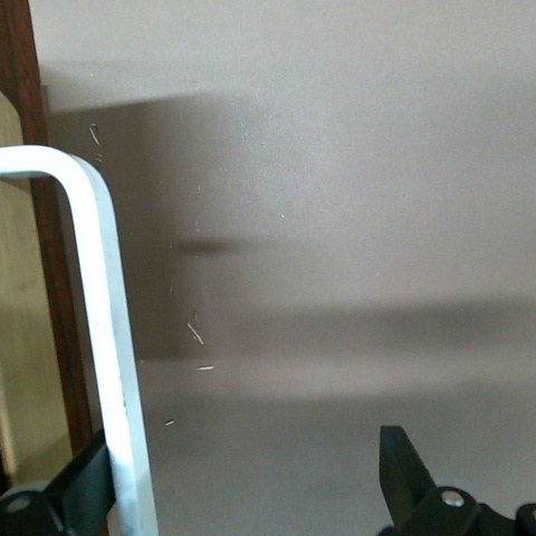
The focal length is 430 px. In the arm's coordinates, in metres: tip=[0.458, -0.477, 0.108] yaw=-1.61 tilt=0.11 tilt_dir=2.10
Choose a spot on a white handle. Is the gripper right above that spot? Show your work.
White handle: pixel (22, 161)
Where the gripper would land: (281, 341)
Error right in the image ≈ -0.062 m
Error up in the image ≈ 0.101 m
Image right, in the arm's axes = (cos(yaw), sin(yaw)) = (cos(-1.61), sin(-1.61)) = (-0.039, -0.999)
Image up, in the arm's axes = (-sin(yaw), cos(yaw)) = (0.999, -0.039)
Move = error right × image right + error up × image up = -0.062 × (-0.039, -0.999) + 0.101 × (0.999, -0.039) = (0.103, 0.058) m
Target = tip + move = (0.458, -0.477) + (0.103, 0.058) = (0.561, -0.419) m
Length of the move = √(0.103² + 0.058²) = 0.118 m
Lined up (within 0.02 m)? 0.118 ≥ 0.02, so no
